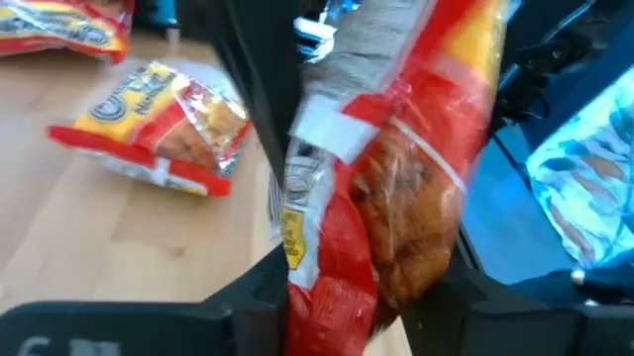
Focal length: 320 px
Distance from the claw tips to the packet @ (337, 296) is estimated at 4.2 cm.
